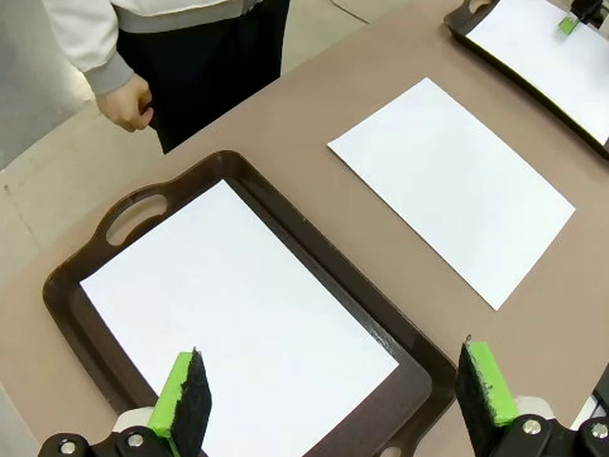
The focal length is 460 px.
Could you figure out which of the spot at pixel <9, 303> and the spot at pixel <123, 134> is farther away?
The spot at pixel <123, 134>
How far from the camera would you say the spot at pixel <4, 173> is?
Approximately 1.535 meters
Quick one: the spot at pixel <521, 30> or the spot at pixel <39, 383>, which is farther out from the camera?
The spot at pixel <521, 30>
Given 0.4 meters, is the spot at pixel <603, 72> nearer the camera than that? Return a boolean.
False
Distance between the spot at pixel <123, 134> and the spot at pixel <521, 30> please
Approximately 1.415 meters
